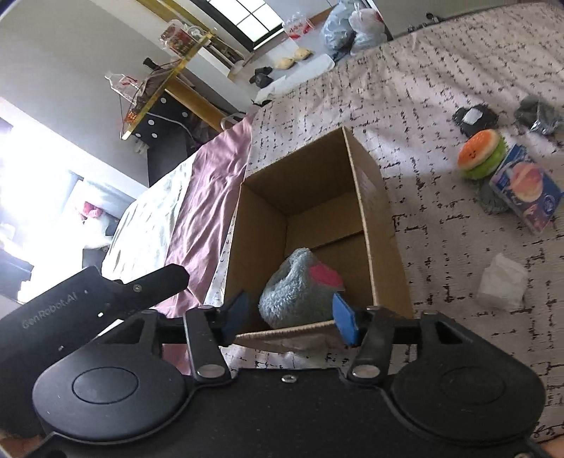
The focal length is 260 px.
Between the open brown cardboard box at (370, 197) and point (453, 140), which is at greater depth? point (453, 140)
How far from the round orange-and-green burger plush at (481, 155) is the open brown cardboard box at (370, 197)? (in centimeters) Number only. 11.9
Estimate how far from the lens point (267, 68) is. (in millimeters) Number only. 1876
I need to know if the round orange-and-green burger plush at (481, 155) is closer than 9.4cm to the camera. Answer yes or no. No
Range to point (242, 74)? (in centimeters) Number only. 235.6
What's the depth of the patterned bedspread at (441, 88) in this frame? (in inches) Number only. 11.5
